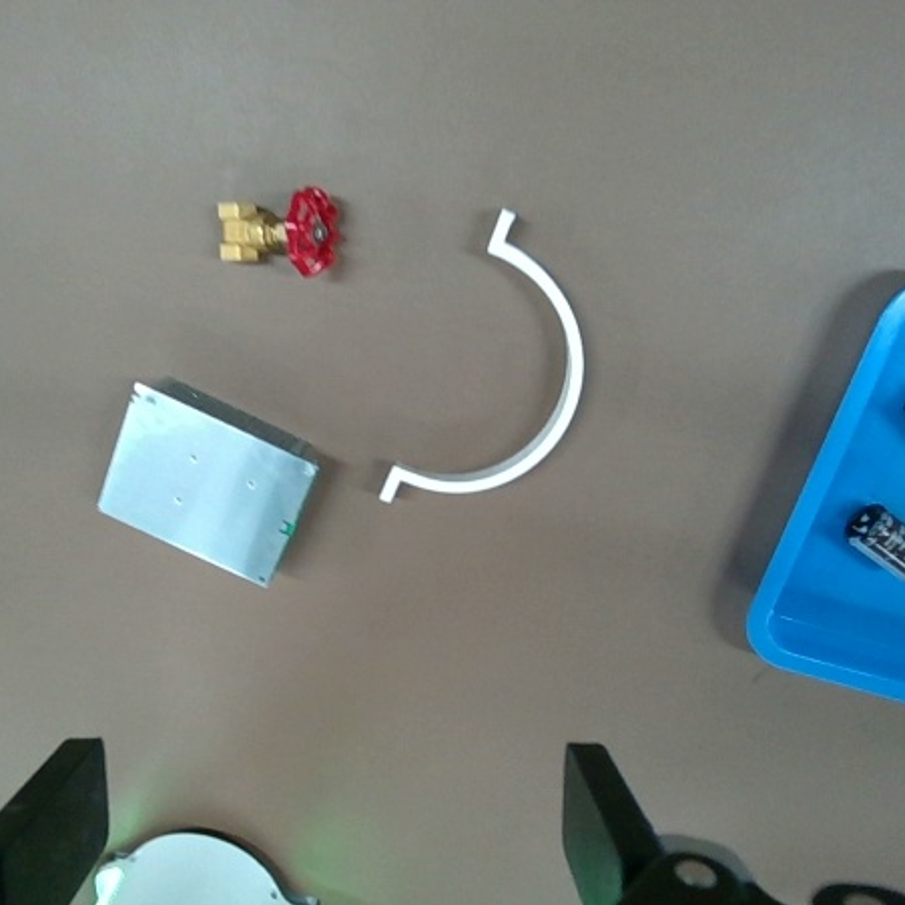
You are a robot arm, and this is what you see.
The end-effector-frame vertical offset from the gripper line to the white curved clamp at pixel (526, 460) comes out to 51 mm up.
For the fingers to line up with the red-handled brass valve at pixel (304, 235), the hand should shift 37 mm to the left.
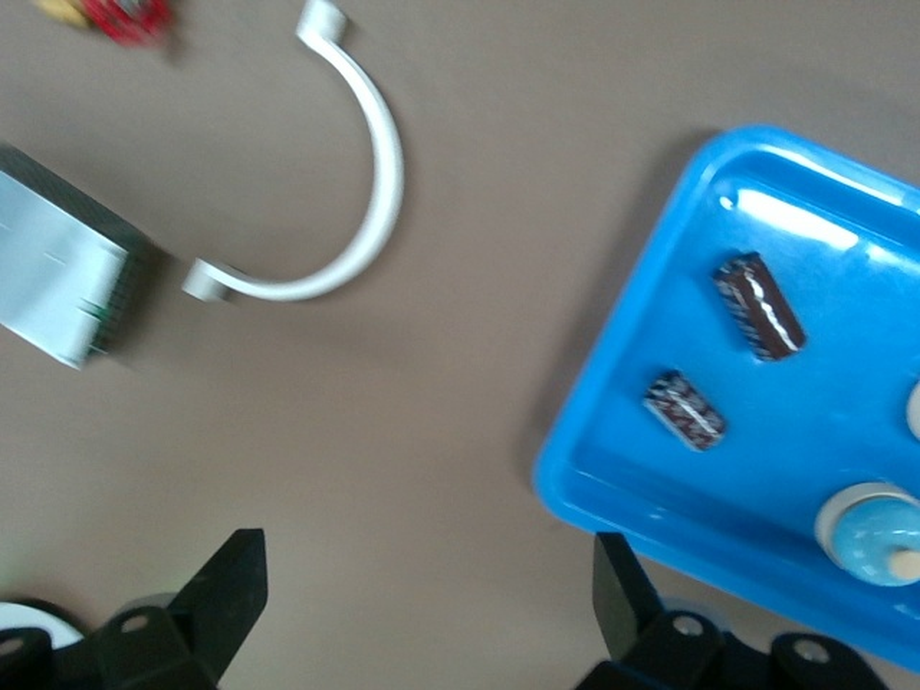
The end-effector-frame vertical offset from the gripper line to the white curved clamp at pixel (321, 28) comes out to 229 mm up.
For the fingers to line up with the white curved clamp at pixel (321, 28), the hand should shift 70 mm to the left.
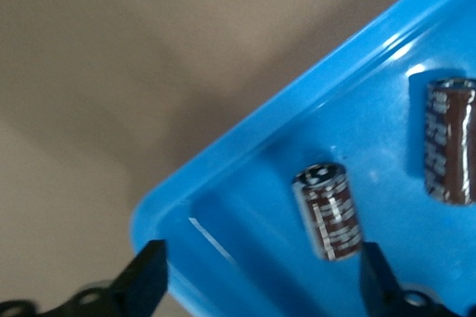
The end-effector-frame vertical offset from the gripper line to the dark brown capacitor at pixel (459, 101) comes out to 74 mm up.
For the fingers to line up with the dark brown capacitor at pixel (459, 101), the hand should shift 92 mm to the right.
